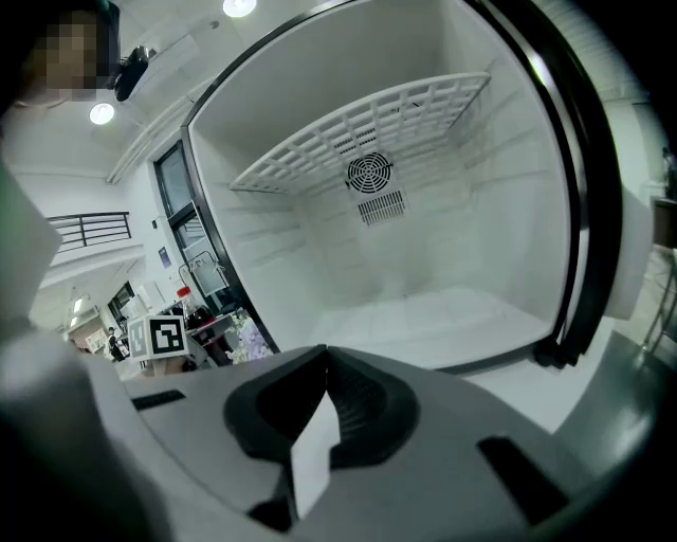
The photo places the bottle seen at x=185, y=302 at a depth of 254 mm.
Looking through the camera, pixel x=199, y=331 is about 228 mm away.
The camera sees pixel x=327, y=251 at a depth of 367 mm.
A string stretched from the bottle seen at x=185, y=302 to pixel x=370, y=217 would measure 416 mm.
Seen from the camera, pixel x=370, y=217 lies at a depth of 314 mm.
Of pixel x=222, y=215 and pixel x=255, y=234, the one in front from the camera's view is pixel x=222, y=215.
